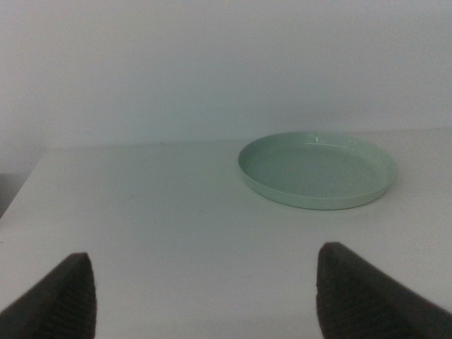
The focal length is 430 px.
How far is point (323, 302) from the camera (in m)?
0.114
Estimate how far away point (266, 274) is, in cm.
38.0
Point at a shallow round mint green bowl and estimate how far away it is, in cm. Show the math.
Pixel: (317, 169)
Opposite edges: (238, 167), (397, 175)
Size in pixels = sqrt((397 - 238)^2 + (175 - 167)^2) = 159 px
True size: about 18.7 cm
Distance from the camera = focal length * true size / size in pixels = 430 * 18.7 / 159 = 50.6 cm
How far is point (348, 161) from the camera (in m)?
0.564
